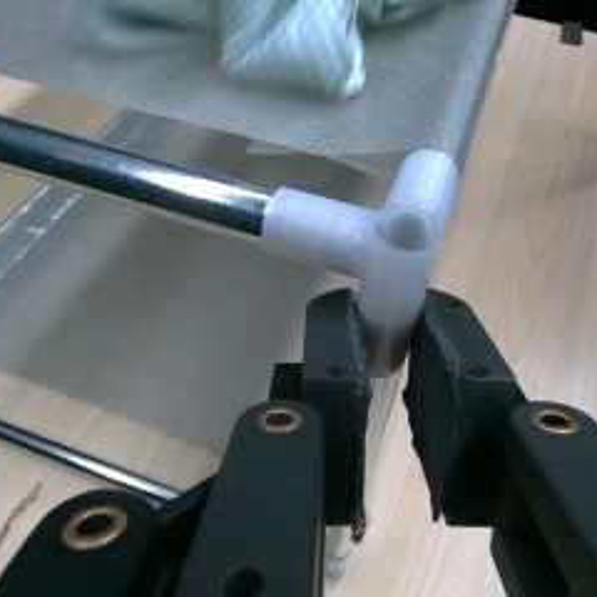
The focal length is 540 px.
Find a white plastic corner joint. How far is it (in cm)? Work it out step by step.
Location: (374, 245)
Opposite edges: (264, 217), (429, 271)
Size in the image = √((429 − 264)² + (271 − 217)²) = 174 px
True size ≈ 3.0 cm
Depth = focal length × true size / size in the image = 540 × 3.0 / 174 = 9.3 cm
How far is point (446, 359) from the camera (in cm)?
8.1
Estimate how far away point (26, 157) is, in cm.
9.9
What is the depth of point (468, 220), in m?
0.38
